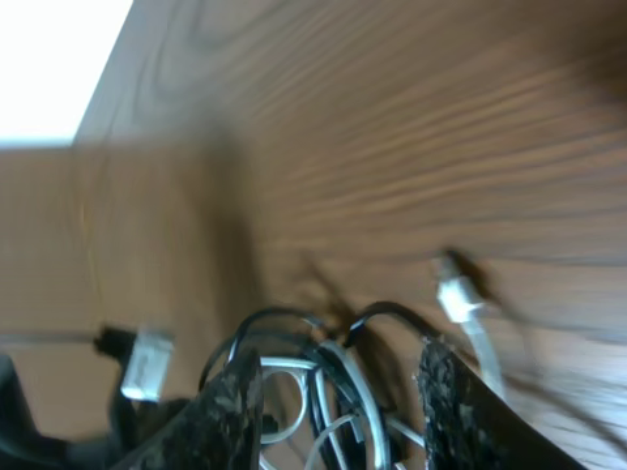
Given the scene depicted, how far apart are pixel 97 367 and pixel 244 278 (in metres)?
0.762

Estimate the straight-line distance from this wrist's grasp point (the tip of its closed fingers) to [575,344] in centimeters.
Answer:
10.0

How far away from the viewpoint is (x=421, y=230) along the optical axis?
0.190m

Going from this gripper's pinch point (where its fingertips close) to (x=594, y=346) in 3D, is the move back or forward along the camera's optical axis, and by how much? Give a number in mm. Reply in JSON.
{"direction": "forward", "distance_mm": 43}

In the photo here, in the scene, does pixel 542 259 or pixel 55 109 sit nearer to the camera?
pixel 542 259

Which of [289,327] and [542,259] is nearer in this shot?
[542,259]

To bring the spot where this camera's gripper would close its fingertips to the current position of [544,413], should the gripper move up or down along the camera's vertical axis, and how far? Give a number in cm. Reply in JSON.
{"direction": "down", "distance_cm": 3.3}

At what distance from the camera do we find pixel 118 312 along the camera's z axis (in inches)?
31.34

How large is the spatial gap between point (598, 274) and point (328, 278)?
0.482 feet

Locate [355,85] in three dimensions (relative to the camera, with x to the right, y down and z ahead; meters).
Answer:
(0.021, -0.074, 0.209)

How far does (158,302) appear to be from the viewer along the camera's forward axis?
0.564 m

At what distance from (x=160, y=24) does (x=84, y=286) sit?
701 millimetres

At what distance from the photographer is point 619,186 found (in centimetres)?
12.4

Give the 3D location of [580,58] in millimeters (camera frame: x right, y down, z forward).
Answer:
(83, -55, 127)

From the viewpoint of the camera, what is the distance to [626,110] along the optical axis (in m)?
0.120

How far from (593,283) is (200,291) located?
0.363 meters

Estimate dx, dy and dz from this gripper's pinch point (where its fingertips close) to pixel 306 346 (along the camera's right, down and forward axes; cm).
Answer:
(-0.8, 3.6, 17.3)

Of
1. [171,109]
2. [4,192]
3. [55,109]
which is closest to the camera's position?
[171,109]

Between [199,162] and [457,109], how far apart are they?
268mm

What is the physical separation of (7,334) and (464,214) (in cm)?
96.4

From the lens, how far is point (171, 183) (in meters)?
0.448

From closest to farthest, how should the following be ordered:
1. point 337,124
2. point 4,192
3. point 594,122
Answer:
1. point 594,122
2. point 337,124
3. point 4,192

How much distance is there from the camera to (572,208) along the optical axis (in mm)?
136

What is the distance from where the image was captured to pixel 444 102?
0.169 meters

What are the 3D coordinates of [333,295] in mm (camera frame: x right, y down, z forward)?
(12, 36, 251)

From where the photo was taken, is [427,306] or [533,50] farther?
[427,306]

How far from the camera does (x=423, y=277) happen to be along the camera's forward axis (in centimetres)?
19.3
